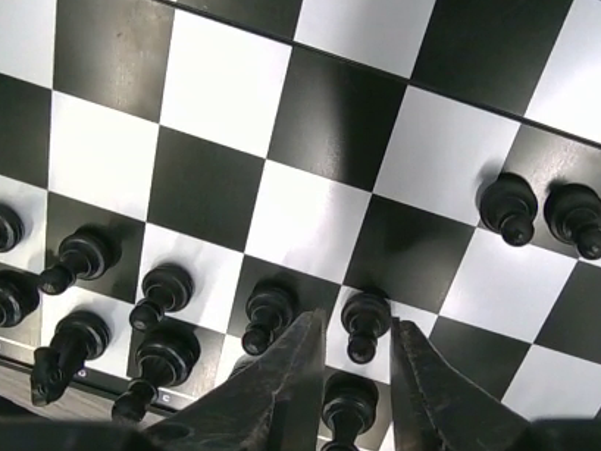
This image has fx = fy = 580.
If you measured from the camera, would the spot at pixel <466, 275> or the spot at pixel <595, 206> be closer? Return JSON. -> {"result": "spot at pixel <595, 206>"}
What distance separates the spot at pixel <19, 365> from the camera (mm)? Return JSON. -> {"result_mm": 216}
Say how far the spot at pixel <466, 275> is from the spot at pixel <341, 168>. [mm] Return JSON. -> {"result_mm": 49}
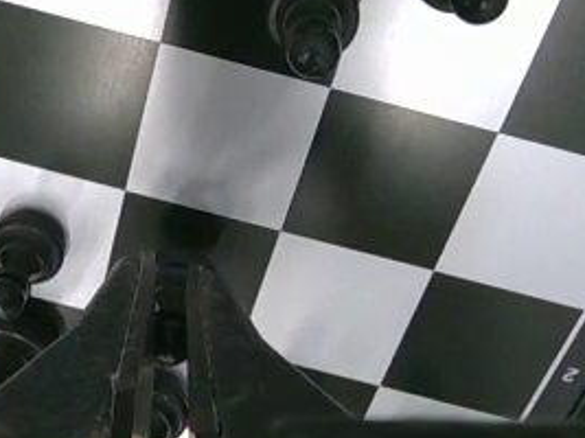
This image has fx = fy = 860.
If you measured from the camera, would the spot at pixel <283, 104> or the spot at pixel <531, 412> be closer? Return JSON. -> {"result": "spot at pixel <283, 104>"}
What distance separates the spot at pixel <456, 263> from the camera (mm)? Return JSON. -> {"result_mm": 174}
Say how far the spot at pixel <71, 150> is from the spot at pixel <62, 395>. [mm] Return JSON. -> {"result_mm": 83}
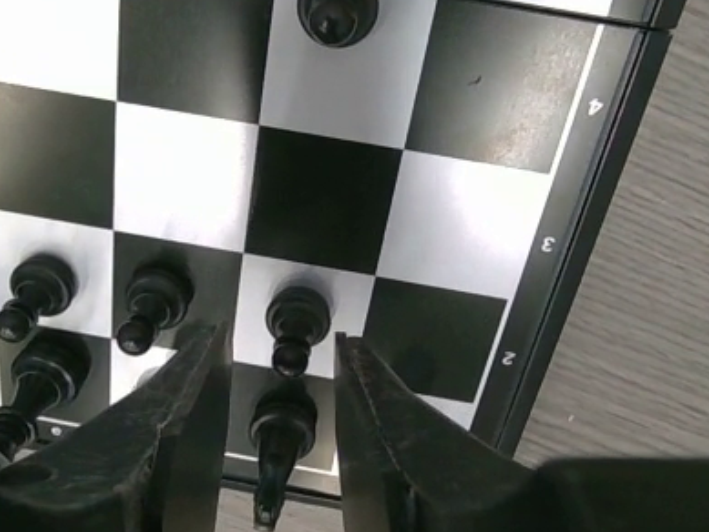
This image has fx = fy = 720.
If you measured from the camera, would the spot at pixel <498, 64> or the spot at pixel <533, 409> be closer? Return JSON. -> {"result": "spot at pixel <498, 64>"}
What distance separates the spot at pixel <394, 401> from the camera (mm)? Return JSON. -> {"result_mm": 103}
Say how far the spot at pixel <325, 59> is from the spot at pixel <394, 401>. [mm] Return JSON. -> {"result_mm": 75}
